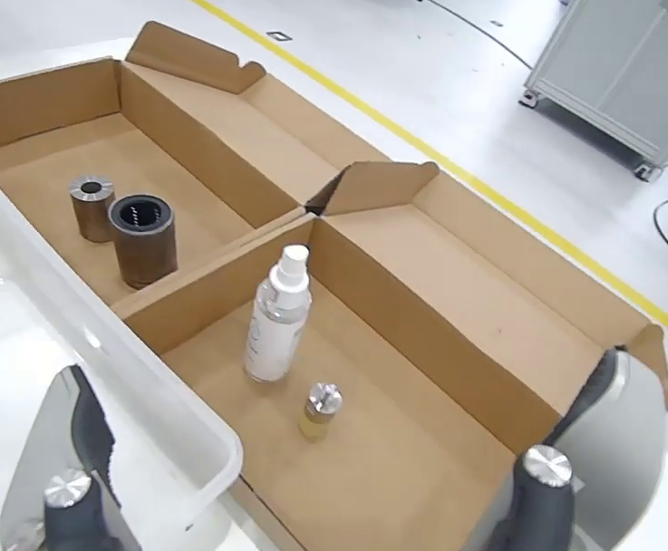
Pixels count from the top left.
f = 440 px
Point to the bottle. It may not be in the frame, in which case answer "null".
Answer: (277, 322)
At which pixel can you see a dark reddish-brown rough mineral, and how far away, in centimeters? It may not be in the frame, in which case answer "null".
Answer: null
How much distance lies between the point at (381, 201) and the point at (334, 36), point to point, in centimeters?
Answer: Approximately 232.1 cm.
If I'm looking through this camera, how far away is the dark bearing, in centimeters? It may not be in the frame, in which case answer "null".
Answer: Approximately 35.5 cm.
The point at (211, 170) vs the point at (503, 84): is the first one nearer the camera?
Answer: Yep.
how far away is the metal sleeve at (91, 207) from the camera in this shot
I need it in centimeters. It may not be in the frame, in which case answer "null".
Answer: Approximately 39.4 cm.
